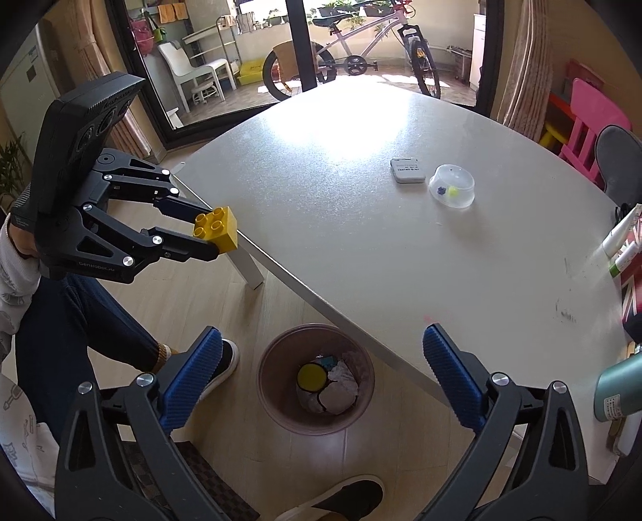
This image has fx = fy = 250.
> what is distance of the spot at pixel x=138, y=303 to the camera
About 76.8 centimeters.
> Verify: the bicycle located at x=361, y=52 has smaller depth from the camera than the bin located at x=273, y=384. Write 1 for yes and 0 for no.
0
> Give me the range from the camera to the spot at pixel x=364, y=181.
About 29.4 centimeters.
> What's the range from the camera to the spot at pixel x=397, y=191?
About 27.7 centimeters.
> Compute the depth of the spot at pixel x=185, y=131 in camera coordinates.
About 137.3 centimeters.
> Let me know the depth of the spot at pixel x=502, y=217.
About 23.7 centimeters.
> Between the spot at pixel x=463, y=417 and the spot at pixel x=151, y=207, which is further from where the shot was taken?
The spot at pixel x=151, y=207.
